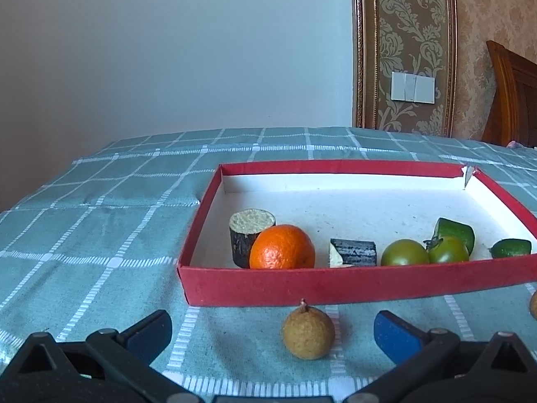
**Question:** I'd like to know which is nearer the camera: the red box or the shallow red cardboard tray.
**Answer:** The shallow red cardboard tray.

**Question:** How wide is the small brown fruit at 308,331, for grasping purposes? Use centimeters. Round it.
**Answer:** 3 centimeters or so.

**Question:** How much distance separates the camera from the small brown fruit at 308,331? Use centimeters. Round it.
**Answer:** Somewhere near 15 centimeters.

